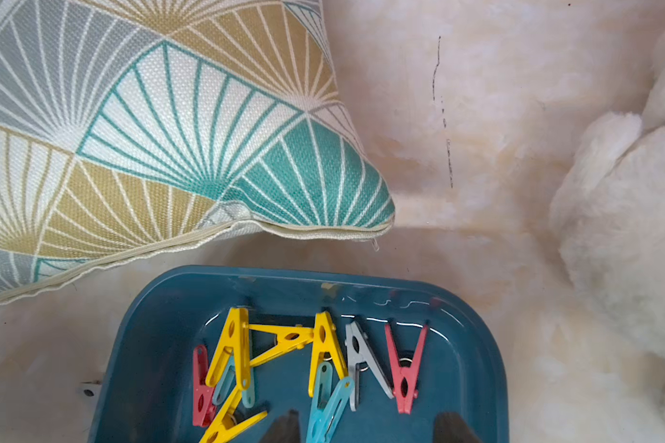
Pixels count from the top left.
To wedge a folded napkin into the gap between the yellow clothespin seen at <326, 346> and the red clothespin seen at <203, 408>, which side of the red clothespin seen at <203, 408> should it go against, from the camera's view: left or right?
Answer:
Right
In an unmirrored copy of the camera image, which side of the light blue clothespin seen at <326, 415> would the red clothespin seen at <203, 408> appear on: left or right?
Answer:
Left
